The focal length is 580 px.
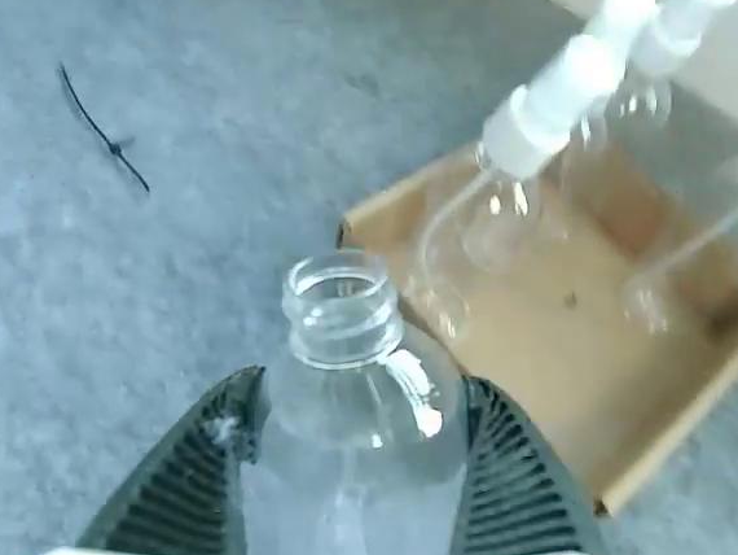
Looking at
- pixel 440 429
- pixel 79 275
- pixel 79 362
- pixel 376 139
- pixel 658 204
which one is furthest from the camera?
pixel 376 139

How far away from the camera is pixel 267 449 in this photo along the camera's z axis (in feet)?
0.36

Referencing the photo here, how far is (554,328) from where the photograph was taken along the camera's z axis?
28.7cm

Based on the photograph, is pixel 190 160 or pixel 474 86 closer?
pixel 190 160

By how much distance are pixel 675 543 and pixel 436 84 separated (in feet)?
0.94

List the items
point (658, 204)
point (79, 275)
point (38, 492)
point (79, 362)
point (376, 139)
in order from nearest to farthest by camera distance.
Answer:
point (38, 492) < point (79, 362) < point (79, 275) < point (658, 204) < point (376, 139)

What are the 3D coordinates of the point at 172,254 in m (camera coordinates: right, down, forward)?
(-0.094, -0.011, 0.281)

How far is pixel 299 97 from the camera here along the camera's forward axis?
0.35 metres

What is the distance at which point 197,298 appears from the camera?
10.60 inches

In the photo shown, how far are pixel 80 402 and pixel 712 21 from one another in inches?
11.14

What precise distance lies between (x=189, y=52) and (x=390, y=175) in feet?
0.49

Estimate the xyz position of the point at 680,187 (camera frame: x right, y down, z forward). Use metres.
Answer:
(0.194, -0.056, 0.362)

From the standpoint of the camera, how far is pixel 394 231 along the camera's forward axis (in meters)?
0.29

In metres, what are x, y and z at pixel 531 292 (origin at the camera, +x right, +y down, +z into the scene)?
(0.083, 0.008, 0.297)

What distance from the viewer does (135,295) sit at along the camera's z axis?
10.48 inches

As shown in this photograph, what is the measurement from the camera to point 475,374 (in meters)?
0.27

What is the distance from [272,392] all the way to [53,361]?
17.6 cm

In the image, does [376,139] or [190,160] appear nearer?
[190,160]

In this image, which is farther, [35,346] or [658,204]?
[658,204]

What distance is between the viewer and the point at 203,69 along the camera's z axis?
1.169 feet

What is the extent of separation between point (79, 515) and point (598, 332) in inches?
9.41

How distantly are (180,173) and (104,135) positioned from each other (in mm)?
48

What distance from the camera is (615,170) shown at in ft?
1.01
